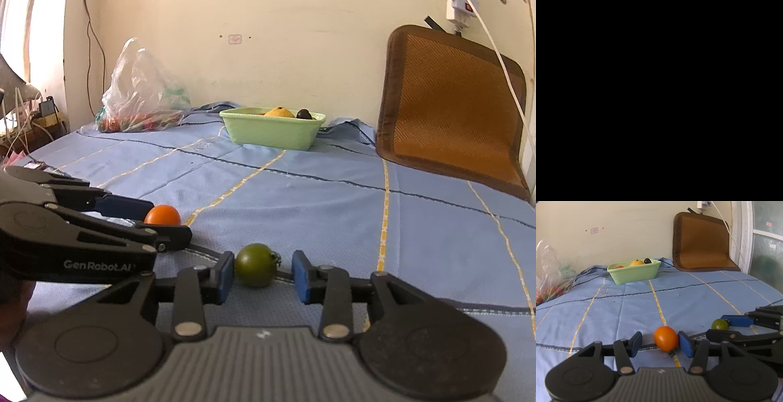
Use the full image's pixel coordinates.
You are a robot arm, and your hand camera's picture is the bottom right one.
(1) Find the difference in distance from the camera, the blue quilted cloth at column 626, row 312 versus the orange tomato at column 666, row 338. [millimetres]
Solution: 88
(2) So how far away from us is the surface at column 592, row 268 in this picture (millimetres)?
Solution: 448
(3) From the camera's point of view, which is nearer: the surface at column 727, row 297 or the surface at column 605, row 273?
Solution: surface at column 727, row 297
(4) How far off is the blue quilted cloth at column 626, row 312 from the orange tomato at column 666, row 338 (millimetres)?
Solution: 114
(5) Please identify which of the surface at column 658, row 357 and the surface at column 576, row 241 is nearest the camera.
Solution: surface at column 658, row 357
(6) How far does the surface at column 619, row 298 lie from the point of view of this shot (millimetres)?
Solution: 266
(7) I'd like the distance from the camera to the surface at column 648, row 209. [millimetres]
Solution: 397
